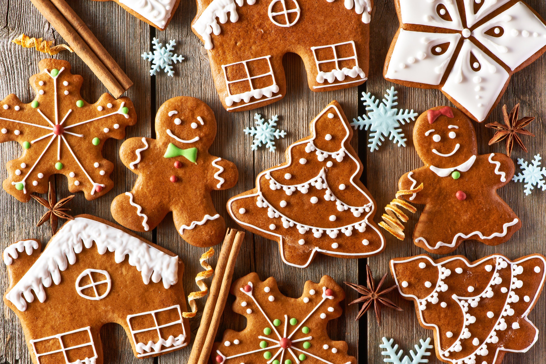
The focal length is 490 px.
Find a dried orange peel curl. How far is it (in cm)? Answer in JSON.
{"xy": [200, 283], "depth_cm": 26.9}
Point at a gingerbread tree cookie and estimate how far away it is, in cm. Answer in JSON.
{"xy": [314, 197], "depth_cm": 26.9}
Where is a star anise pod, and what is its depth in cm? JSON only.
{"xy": [372, 295], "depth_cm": 26.7}
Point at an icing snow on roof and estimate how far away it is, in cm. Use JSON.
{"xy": [73, 246], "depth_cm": 26.8}
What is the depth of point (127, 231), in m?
0.274
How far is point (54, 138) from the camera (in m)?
0.271
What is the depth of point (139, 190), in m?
0.270
